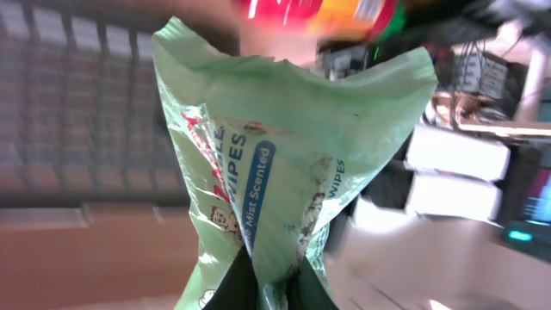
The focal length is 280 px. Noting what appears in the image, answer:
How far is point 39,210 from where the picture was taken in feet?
1.082

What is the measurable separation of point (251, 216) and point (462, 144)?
15.57 inches

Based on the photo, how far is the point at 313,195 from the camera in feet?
0.271

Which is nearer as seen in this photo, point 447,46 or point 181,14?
point 447,46

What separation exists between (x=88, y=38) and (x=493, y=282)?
4.005 meters

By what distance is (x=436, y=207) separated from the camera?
37.0cm

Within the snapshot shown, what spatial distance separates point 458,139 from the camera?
1.211 feet

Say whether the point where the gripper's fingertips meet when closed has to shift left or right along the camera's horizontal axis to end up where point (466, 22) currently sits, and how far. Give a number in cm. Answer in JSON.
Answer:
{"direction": "right", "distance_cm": 17.6}

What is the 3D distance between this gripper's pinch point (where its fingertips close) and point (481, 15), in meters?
0.278

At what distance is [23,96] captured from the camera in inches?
12.79

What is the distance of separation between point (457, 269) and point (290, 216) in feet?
11.876

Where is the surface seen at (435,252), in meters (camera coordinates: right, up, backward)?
(1.614, -0.981, -2.753)

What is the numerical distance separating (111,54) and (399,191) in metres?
0.409

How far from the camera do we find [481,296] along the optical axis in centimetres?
301.0

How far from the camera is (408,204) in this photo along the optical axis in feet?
1.155

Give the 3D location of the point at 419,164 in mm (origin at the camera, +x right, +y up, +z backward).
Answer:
(185, -13, -351)

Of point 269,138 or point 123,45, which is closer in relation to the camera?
point 269,138

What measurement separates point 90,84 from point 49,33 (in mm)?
70

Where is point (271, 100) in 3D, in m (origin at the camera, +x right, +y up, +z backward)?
(0.000, 0.016, -0.085)

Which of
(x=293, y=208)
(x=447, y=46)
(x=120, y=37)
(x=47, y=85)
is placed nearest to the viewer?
(x=293, y=208)

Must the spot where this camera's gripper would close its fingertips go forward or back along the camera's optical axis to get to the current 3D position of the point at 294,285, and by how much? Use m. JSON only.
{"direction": "back", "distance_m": 0.027}

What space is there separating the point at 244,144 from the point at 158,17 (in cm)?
38.1

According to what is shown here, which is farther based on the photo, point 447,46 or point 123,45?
point 123,45

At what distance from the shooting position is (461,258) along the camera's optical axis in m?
2.887

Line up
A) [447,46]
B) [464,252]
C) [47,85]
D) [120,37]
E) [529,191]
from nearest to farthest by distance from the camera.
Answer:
1. [447,46]
2. [47,85]
3. [120,37]
4. [529,191]
5. [464,252]

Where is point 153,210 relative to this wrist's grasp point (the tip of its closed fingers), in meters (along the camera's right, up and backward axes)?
(-0.169, -0.045, -0.299)

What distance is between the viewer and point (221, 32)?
0.425 meters
